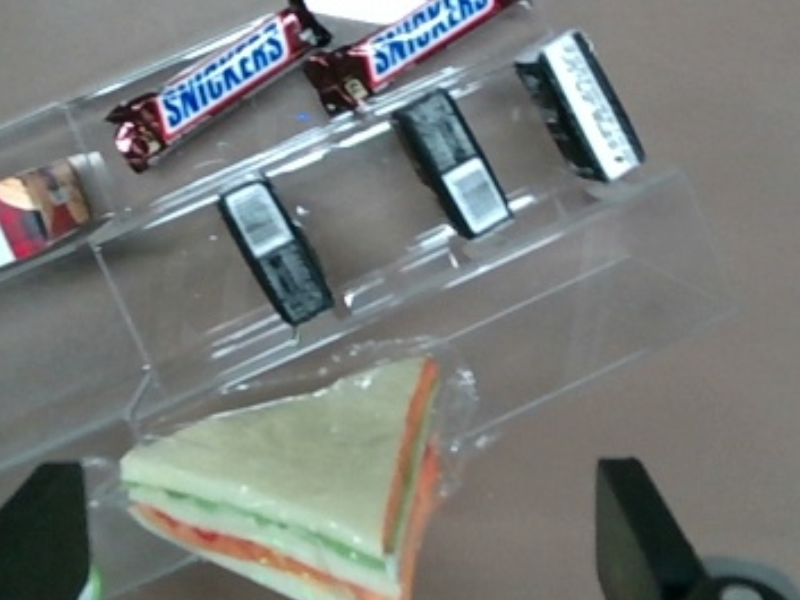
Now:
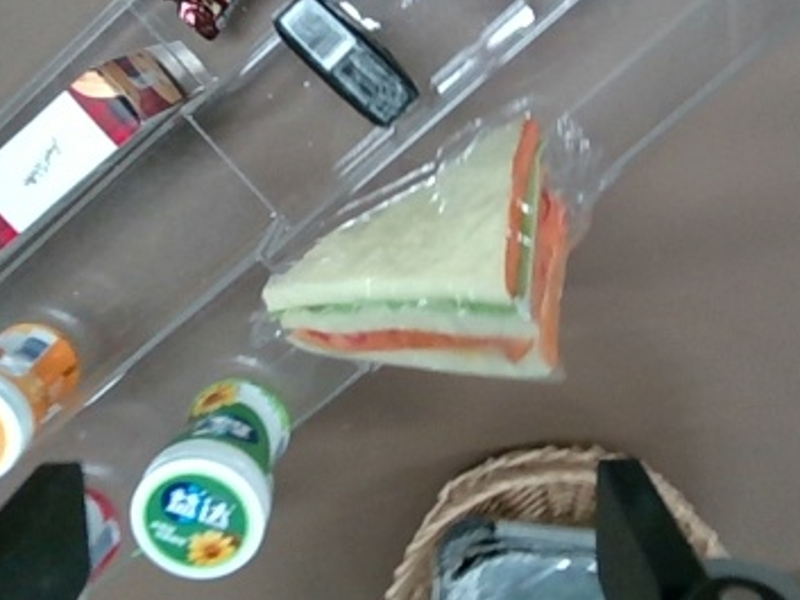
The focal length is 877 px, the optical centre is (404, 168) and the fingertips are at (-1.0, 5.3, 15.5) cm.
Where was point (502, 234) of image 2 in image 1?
[387, 483]
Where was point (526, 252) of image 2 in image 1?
[405, 506]
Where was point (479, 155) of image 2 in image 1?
[378, 386]
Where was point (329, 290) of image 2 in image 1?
[197, 483]
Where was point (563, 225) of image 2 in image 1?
[434, 472]
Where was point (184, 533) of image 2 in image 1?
out of view
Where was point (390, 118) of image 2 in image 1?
[300, 319]
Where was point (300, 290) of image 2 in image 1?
[164, 472]
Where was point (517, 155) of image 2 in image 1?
[414, 398]
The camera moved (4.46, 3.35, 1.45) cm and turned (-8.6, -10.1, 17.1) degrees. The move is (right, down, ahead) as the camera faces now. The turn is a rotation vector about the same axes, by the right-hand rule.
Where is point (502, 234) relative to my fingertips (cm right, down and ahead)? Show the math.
Same point in image 1: (387, 483)
Lens distortion: small
Corrected for the turn = (387, 483) rotated by (8.6, 10.1, -17.1) degrees = (611, 316)
Parallax in x = 611 - 502 = 109 px
Pixels from centre = 611 - 404 = 207 px
Depth = (focal length * move right - pixels from centre * move ahead) / parallax = (877 * 4.46 - 207 * 1.45) / 109 = (3911.42 - 300.15) / 109 = 3611.27 / 109 = 33.1 cm
Right of the camera = (x - centre x) * depth / focal length = (502 - 404) * 33.1 / 877 = 3.7 cm
Down from the camera = (y - centre y) * depth / focal length = (234 - 168) * 33.1 / 877 = 2.5 cm
Offset = (right, down, depth) - fingertips = (3.7, 2.5, 33.1) - (-1.0, 5.3, 15.5) = (4.7, -2.8, 17.6) cm
Between the fingers? no
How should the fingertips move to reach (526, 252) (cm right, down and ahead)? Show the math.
Same point in image 1: (405, 506)
Lens distortion: small
Corrected for the turn = (405, 506) rotated by (8.6, 10.1, -17.1) degrees = (635, 333)
Parallax in x = 635 - 526 = 109 px
Pixels from centre = 635 - 404 = 231 px
Depth = (focal length * move right - pixels from centre * move ahead) / parallax = (877 * 4.46 - 231 * 1.45) / 109 = (3911.42 - 334.95) / 109 = 3576.47 / 109 = 32.8 cm
Right of the camera = (x - centre x) * depth / focal length = (526 - 404) * 32.8 / 877 = 4.6 cm
Down from the camera = (y - centre y) * depth / focal length = (252 - 168) * 32.8 / 877 = 3.1 cm
Offset = (right, down, depth) - fingertips = (4.6, 3.1, 32.8) - (-1.0, 5.3, 15.5) = (5.6, -2.2, 17.3) cm
Between the fingers? no
